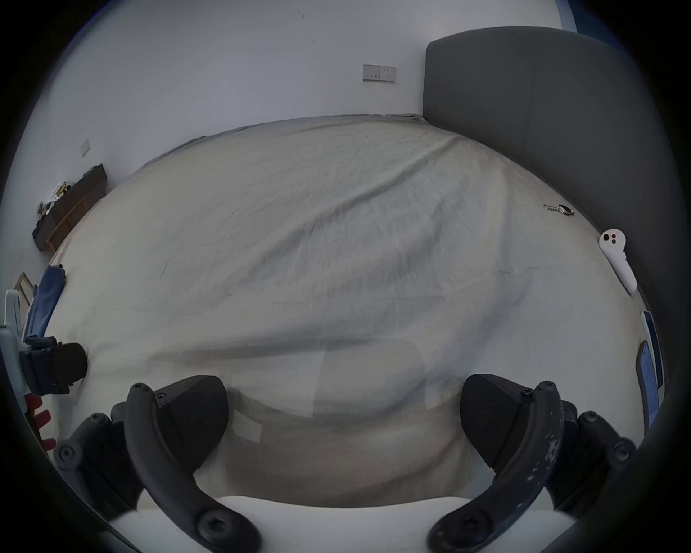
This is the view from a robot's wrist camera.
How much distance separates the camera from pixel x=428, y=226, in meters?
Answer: Close to 0.159 m.
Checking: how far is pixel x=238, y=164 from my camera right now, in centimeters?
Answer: It's roughly 30.6 cm from the lens.
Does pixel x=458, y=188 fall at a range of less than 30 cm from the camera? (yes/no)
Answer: yes
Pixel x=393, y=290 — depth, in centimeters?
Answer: Looks like 12.3 cm.
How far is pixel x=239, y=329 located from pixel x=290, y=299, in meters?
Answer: Roughly 0.032 m in a straight line.
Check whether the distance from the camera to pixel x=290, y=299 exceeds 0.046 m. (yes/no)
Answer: yes
